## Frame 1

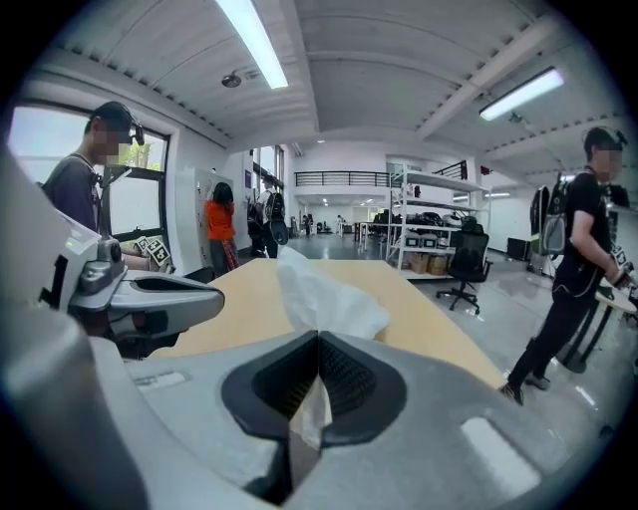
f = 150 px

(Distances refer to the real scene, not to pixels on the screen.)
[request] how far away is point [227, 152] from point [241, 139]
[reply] Around 1.2 feet, point to point.
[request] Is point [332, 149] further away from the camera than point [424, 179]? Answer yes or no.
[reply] Yes
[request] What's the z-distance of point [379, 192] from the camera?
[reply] Maybe 16.6 feet.
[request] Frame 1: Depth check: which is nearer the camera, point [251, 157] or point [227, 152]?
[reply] Point [227, 152], by the look of it.
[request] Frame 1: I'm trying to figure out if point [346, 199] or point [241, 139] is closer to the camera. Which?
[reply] Point [241, 139] is closest.
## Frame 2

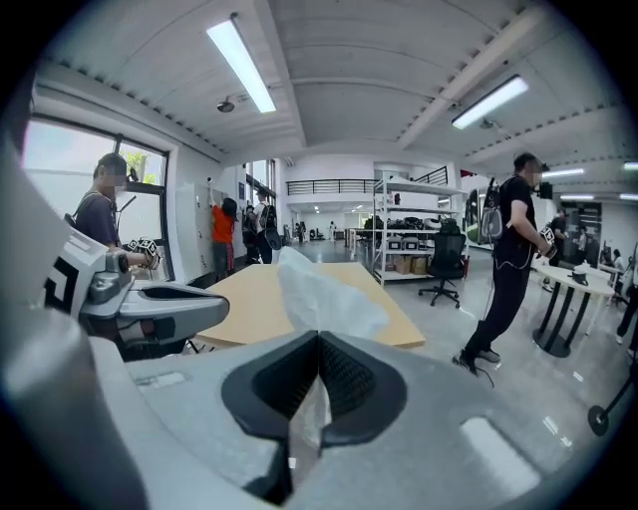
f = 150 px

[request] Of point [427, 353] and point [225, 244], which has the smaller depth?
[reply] Point [427, 353] is nearer the lens.
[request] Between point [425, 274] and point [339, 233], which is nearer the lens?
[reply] Looks like point [425, 274].
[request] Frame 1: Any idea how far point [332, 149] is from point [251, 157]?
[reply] It comes to 10.1 feet.
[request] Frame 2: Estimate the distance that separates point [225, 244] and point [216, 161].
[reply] Straight line: 5.8 feet.
